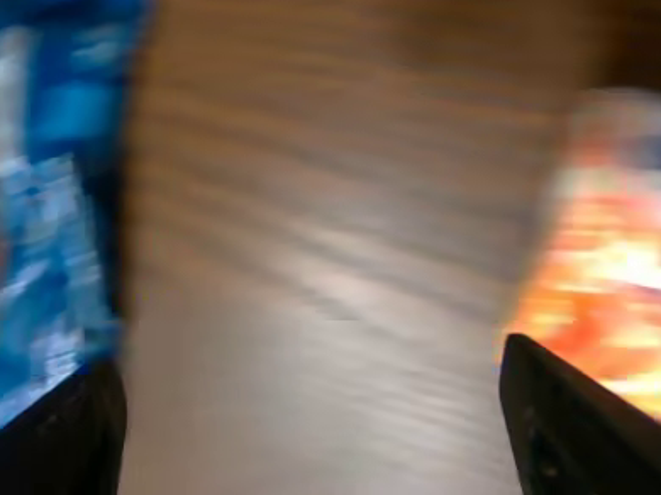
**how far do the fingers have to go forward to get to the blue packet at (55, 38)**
~10.7 cm

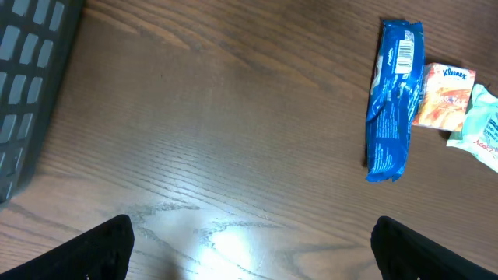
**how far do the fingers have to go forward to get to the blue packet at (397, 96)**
~21.8 cm

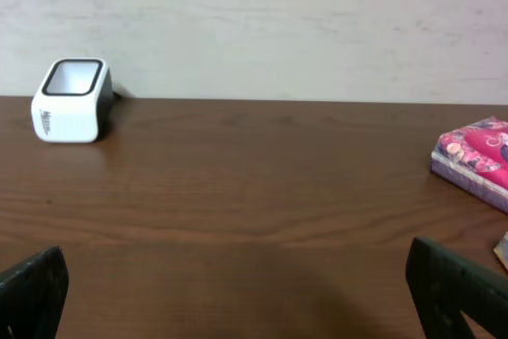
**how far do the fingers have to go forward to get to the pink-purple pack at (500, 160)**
~25.1 cm

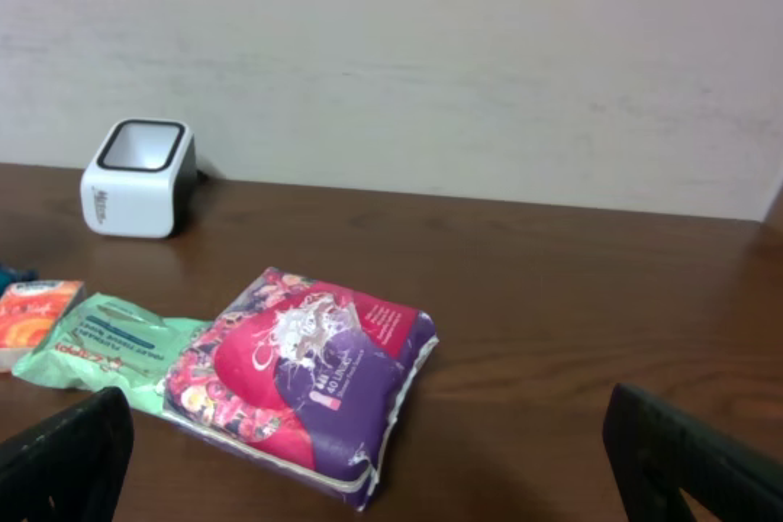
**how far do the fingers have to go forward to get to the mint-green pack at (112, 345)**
~17.4 cm

